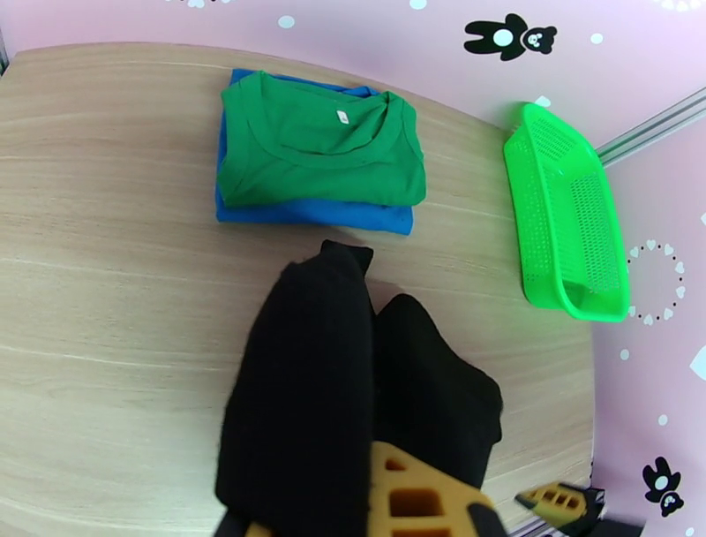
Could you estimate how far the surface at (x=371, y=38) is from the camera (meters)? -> 0.436 meters
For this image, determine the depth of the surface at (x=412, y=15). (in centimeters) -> 39.3 centimeters
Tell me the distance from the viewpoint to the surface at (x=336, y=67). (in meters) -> 0.491 meters
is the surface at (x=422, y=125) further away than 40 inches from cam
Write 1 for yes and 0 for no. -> 0
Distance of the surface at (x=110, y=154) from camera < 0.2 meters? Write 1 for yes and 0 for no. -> 0
